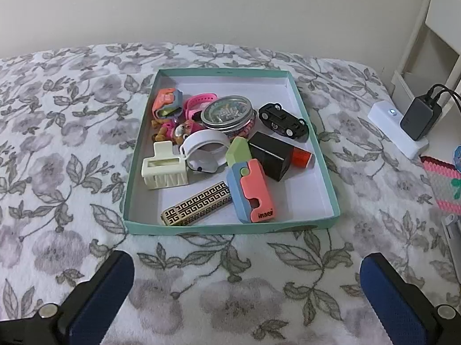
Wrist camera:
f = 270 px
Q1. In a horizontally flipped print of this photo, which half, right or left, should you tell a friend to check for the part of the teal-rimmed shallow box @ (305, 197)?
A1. Left

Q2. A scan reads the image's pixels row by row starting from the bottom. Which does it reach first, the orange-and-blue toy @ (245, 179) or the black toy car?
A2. The orange-and-blue toy

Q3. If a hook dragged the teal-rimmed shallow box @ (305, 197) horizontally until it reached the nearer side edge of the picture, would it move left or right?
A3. Right

